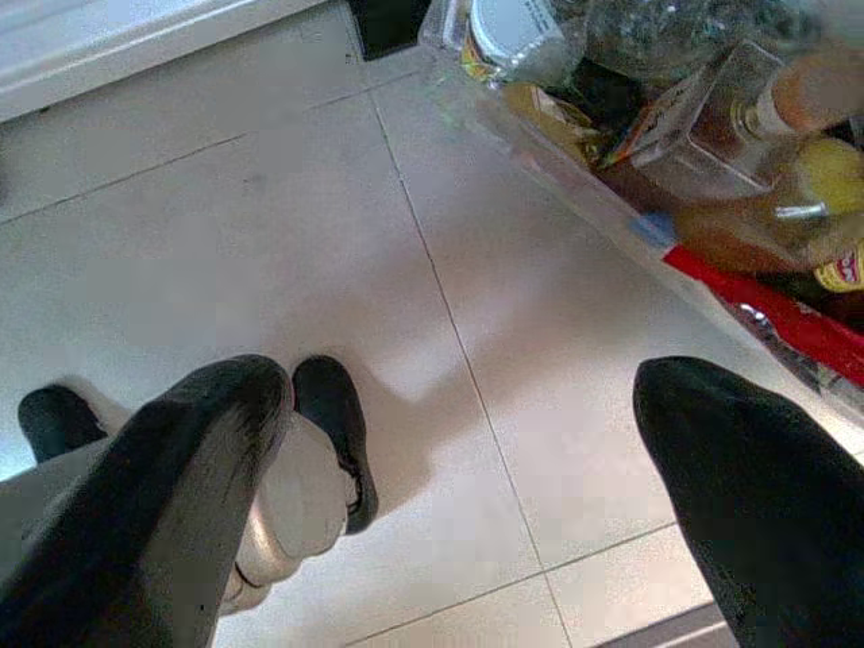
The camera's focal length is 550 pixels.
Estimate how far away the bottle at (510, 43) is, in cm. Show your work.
Actual size: about 8.2 cm
Opposite edges: (466, 43), (585, 43)
Size in pixels = 585 - 466 = 119 px
Distance = focal length * actual size / size in pixels = 550 * 8.2 / 119 = 37.9 cm
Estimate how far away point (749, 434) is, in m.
0.070
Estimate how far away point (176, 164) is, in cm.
62.9
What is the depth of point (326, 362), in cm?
62.4
